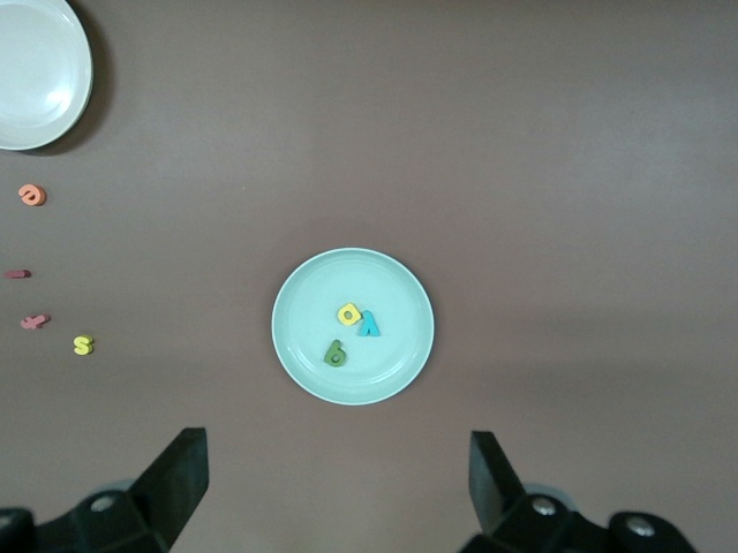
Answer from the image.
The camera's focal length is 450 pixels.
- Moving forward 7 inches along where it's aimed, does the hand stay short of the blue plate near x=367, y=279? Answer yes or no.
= Yes.
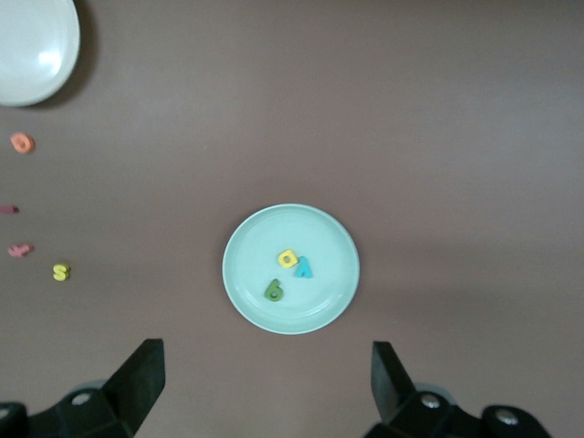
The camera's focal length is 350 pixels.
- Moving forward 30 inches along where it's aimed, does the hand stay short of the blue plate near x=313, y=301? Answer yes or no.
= No.
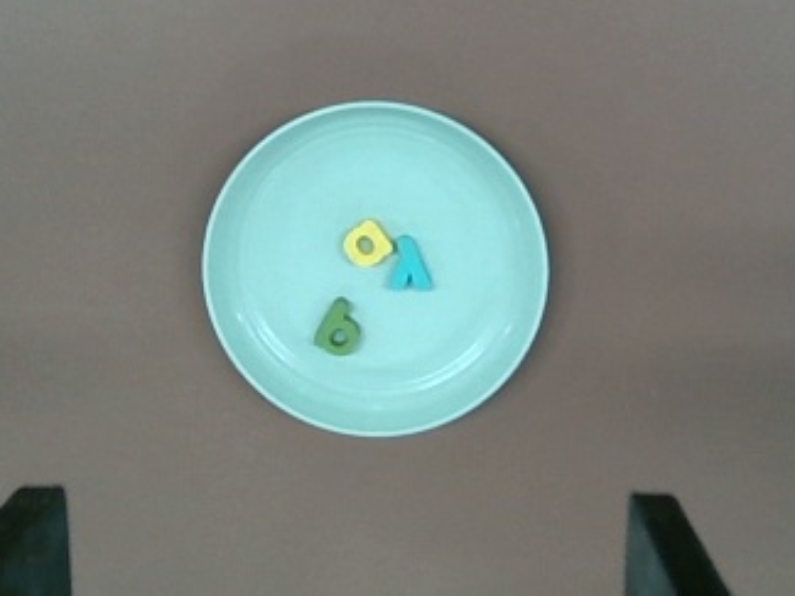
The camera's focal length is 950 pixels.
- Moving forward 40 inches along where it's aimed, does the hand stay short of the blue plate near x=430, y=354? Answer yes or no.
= No.
